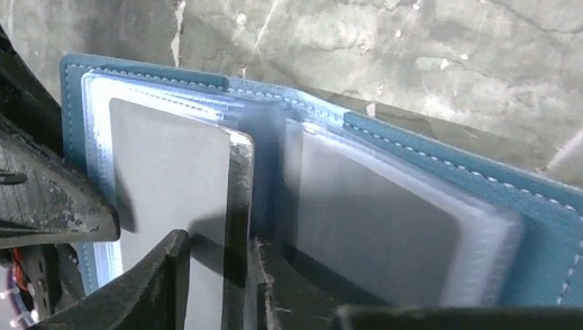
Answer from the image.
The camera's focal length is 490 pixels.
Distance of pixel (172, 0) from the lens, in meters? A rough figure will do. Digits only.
0.17
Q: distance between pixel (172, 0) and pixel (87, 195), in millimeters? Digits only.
73
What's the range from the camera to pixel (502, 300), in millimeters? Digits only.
102
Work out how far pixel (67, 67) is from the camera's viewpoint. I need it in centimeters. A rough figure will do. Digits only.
14
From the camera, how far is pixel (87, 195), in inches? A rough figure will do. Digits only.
6
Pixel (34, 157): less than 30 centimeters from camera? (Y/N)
Y
